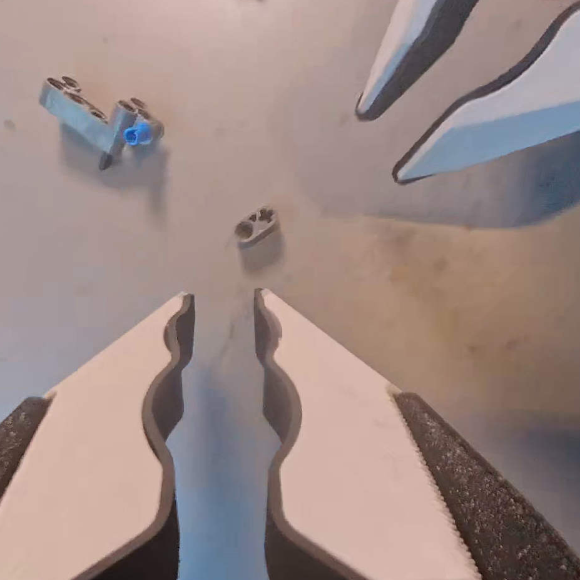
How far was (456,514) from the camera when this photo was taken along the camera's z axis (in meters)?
0.073

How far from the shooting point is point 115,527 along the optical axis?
6.5cm

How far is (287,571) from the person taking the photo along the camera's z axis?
0.229ft

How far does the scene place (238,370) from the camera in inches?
6.59

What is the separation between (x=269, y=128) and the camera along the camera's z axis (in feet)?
0.580

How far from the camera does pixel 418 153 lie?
14.0 cm

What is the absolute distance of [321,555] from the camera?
0.213 feet

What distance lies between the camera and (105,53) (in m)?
0.181
